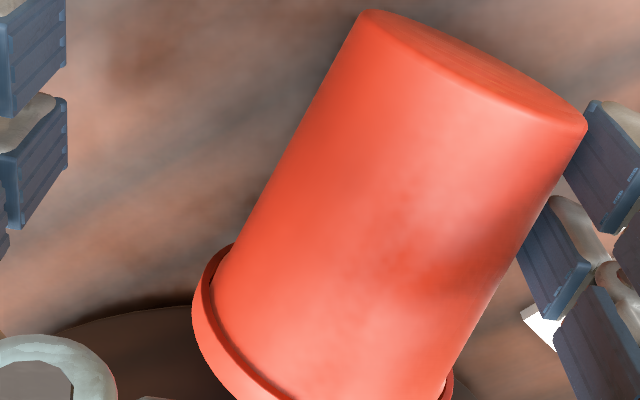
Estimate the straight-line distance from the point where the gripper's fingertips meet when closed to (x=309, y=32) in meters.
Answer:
0.03

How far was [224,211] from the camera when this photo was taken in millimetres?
201

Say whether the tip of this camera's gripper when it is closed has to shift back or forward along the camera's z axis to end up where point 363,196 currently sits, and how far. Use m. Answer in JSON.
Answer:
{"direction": "back", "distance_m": 0.022}

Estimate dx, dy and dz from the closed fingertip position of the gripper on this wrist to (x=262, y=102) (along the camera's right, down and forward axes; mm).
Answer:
(-17, -12, 30)

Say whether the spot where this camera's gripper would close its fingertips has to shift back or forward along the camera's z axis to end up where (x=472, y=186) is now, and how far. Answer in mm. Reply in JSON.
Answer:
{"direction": "back", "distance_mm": 27}

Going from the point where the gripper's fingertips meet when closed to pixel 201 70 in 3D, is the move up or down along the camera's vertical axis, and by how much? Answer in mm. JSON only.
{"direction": "up", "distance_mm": 20}

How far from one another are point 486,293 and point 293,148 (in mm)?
57

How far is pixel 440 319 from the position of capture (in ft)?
0.45

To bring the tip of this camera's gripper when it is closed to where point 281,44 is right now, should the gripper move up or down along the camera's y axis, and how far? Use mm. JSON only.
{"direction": "up", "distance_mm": 27}

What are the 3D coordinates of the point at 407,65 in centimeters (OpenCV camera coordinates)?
(1.7, -2.6, 11.9)

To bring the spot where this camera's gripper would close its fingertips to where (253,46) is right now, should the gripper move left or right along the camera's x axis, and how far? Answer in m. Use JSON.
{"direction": "left", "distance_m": 0.018}

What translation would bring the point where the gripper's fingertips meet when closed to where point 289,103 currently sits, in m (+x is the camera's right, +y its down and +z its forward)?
(-0.009, -0.012, 0.030)

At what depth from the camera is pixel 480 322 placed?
0.763ft

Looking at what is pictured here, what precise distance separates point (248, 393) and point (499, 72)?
0.10m

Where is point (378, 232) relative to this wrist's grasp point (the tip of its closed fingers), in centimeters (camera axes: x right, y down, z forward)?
(1.2, 2.3, -2.1)

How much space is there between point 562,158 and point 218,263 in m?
0.10

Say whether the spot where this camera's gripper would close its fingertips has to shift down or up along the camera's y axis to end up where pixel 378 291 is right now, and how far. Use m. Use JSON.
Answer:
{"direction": "down", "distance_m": 0.036}

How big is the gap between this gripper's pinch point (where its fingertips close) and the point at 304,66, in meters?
0.03

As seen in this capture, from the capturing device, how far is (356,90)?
12.7 centimetres

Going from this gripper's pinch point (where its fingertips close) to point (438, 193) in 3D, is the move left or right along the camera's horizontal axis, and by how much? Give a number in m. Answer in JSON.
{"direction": "right", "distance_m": 0.024}
